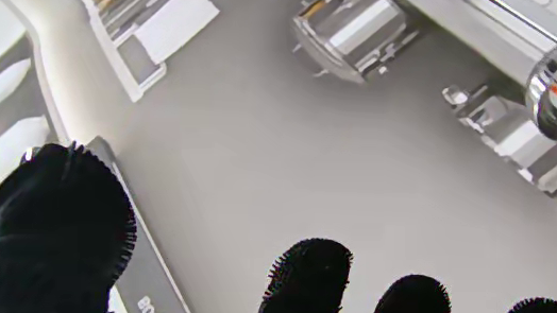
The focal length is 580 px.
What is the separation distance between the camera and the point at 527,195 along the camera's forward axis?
41.6cm

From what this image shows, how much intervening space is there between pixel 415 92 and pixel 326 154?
9.5 centimetres

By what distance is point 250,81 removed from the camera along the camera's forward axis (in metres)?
0.61

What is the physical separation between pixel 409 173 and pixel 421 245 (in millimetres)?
64

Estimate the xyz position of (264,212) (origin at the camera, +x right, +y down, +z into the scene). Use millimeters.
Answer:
(-11, 51, 521)

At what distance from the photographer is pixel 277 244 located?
19.61 inches

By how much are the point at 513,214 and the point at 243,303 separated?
0.23 meters

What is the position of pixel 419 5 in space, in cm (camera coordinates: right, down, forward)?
(13.5, -14.2, 55.0)

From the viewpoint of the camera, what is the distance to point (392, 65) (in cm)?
53.1

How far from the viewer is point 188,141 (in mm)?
604

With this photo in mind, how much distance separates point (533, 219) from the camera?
407 millimetres

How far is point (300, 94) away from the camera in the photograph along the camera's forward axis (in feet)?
1.85

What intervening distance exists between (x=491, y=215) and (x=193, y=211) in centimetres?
27.5

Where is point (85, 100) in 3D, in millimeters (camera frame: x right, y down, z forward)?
(-228, -66, 729)

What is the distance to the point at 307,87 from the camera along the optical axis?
56.5cm

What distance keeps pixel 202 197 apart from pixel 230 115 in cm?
9.2

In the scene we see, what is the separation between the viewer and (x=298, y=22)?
2.021ft
